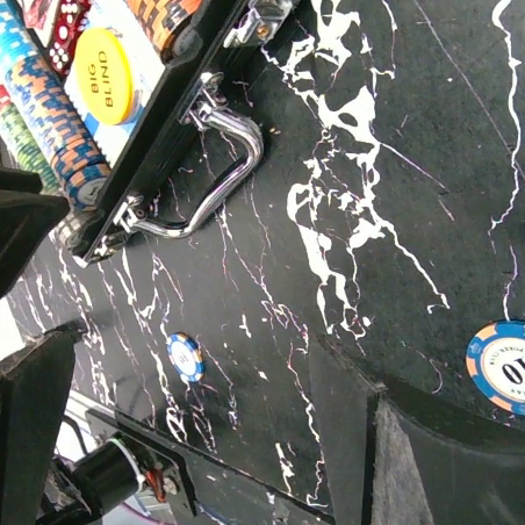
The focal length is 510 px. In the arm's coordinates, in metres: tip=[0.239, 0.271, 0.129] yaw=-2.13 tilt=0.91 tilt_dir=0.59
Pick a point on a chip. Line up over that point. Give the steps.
Chip: at (523, 365)
Going straight down, the gripper lands at: (396, 234)
Error right in the picture ≈ 0.062 m
Error up in the picture ≈ -0.033 m
Picture right, in the arm's axes = (cos(yaw), sin(yaw)) = (cos(-2.13), sin(-2.13)) = (-0.531, -0.848)
Picture up, in the arm's axes = (-sin(yaw), cos(yaw)) = (0.848, -0.531)
Move = error right × picture right + error up × picture up = 0.062 × (-0.531, -0.848) + (-0.033) × (0.848, -0.531) = (-0.061, -0.035) m
Goal = tip + move = (0.239, 0.271) + (-0.061, -0.035) = (0.178, 0.236) m
Length of the move = √((-0.061)² + (-0.035)²) = 0.070 m
Lined up already (within 0.02 m)? 0.070 ≥ 0.02, so no
